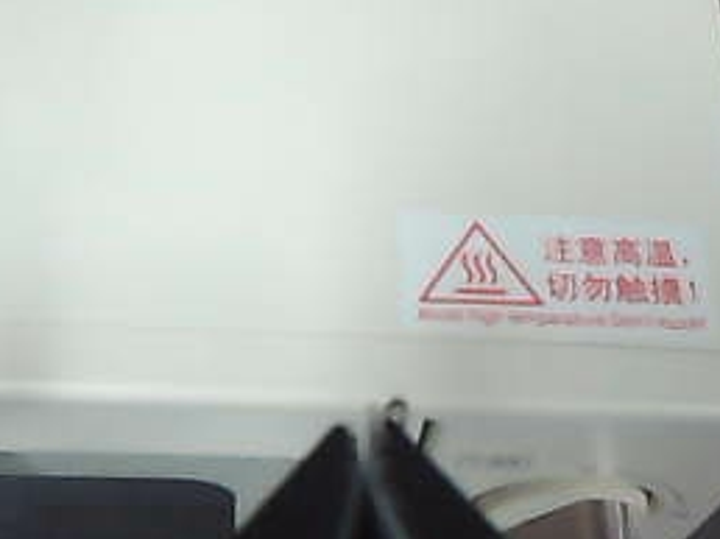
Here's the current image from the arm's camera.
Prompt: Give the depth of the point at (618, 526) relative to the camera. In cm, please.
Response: 24.4 cm

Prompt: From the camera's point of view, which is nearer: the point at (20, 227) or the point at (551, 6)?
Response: The point at (20, 227)

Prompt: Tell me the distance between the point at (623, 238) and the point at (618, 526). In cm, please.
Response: 5.8 cm

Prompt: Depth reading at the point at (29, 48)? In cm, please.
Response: 23.3 cm

